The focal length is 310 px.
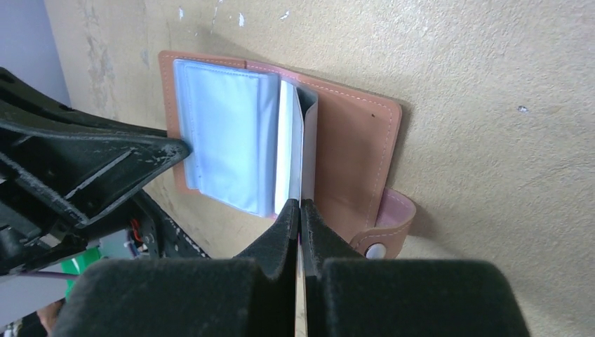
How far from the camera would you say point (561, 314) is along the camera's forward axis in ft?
0.367

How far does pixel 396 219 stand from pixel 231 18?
15.2 cm

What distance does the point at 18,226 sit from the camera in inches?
6.93

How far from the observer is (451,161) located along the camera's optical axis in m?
0.122

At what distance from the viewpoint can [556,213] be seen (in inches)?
4.08

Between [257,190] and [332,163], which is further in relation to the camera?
[257,190]

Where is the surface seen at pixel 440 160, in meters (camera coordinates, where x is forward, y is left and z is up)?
(0.125, -0.057, 0.005)

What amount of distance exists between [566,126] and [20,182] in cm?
26.0

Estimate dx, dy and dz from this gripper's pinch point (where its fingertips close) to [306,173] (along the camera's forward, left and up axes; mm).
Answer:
(4, -3, 15)

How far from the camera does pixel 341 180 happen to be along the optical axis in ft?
0.522

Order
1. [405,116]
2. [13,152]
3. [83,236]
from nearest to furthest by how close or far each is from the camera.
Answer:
[405,116]
[13,152]
[83,236]

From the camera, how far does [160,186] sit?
357 mm

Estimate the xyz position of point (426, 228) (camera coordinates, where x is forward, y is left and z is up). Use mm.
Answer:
(139, -56, -25)

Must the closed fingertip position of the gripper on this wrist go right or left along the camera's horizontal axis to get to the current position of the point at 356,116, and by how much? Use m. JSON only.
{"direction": "right", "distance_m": 0.026}

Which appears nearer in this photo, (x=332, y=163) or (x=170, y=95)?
(x=332, y=163)

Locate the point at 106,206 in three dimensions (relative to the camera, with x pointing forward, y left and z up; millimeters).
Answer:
(202, 132, -22)

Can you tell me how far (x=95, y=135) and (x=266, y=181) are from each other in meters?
0.107

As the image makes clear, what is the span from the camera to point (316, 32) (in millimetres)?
147

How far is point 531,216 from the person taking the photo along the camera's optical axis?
4.28 inches

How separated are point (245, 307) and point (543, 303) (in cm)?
13.3

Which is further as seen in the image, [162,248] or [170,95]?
[162,248]

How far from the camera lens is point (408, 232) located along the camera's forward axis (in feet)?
0.478

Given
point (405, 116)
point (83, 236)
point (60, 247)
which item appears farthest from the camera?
point (83, 236)

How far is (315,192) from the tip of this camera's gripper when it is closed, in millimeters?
26

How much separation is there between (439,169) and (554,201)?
39mm

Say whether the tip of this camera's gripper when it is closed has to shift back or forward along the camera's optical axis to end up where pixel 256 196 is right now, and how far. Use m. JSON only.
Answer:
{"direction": "forward", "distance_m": 0.048}
